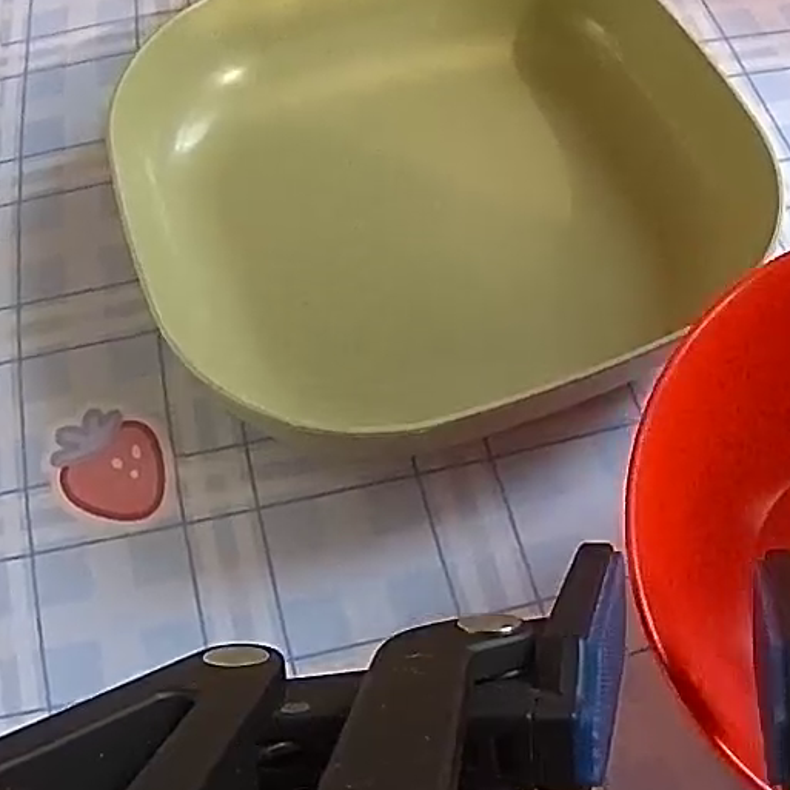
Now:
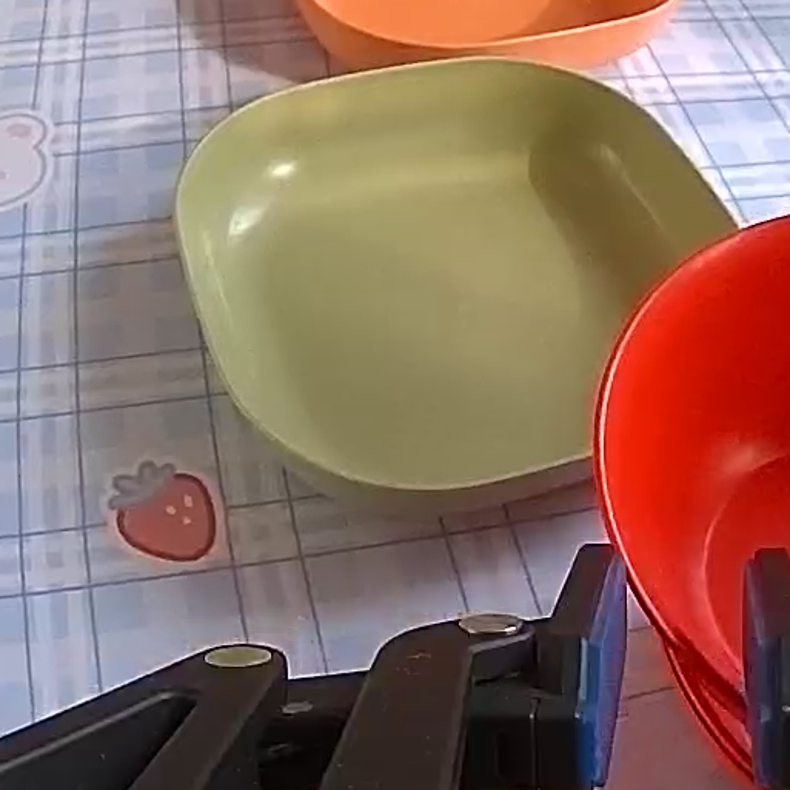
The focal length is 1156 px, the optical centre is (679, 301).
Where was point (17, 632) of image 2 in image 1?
out of view
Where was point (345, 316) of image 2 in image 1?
[306, 231]
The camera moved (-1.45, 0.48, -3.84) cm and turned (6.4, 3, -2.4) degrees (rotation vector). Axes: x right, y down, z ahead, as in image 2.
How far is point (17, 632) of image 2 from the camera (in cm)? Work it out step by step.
In image 1: out of view, so can't triangulate
Depth by eye ≈ 22.6 cm
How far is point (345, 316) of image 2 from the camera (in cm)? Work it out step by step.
In image 1: (306, 231)
Lens distortion: too large to triangulate
Depth by eye ≈ 30.7 cm
